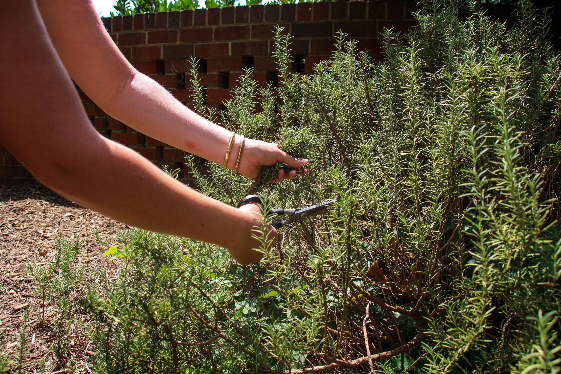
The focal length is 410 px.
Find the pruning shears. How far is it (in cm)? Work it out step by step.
Position in the image: (290, 212)
Endpoints: (238, 206), (327, 212)
Apparent size = √((327 - 238)² + (212 - 206)²) = 89 px
Physical size ≈ 15.0 cm
Depth = focal length × physical size / apparent size = 410 × 15.0 / 89 = 69.1 cm
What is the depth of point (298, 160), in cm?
74.3
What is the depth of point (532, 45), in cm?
76.8
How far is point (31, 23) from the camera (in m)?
0.420
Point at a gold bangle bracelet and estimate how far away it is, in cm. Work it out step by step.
Position in the image: (239, 153)
Endpoints: (235, 173), (243, 135)
Apparent size = √((243 - 235)² + (173 - 135)²) = 39 px
Physical size ≈ 7.2 cm
Depth = focal length × physical size / apparent size = 410 × 7.2 / 39 = 75.7 cm
